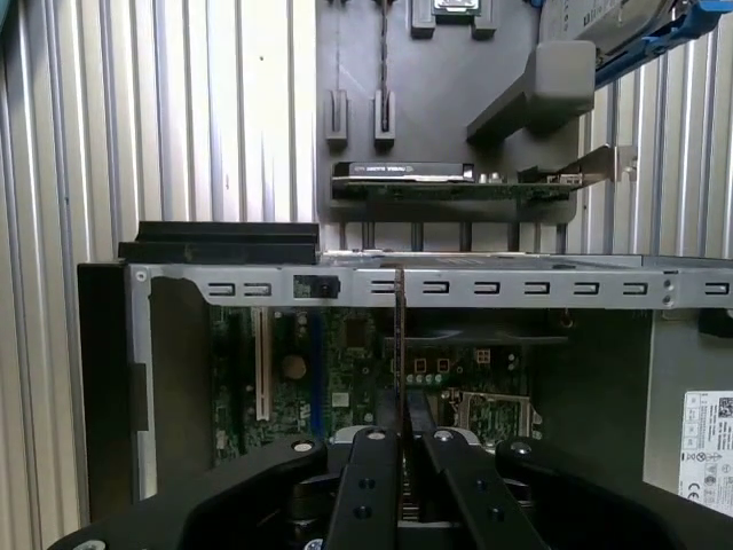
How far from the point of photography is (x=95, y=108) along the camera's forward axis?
345 mm

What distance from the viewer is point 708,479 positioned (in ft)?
0.735

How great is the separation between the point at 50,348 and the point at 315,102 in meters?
0.288

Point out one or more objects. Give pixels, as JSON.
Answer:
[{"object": "ram", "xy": [400, 345]}]

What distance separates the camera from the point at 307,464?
108mm

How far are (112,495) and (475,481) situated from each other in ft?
0.595

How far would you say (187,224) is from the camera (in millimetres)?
223

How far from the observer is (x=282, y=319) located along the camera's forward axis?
35.0cm

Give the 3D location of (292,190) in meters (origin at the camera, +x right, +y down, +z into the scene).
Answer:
(-0.059, -0.070, 0.355)

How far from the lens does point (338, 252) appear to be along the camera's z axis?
1.118ft

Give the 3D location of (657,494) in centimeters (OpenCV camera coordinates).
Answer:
(5.8, 4.3, 9.0)

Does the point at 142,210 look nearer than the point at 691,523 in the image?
No

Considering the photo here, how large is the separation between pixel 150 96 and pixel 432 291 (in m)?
0.287

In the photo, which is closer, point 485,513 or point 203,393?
point 485,513

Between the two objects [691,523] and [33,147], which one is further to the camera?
[33,147]

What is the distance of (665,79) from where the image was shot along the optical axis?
0.360m

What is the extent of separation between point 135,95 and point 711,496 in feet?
1.470

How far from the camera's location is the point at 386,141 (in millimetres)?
335
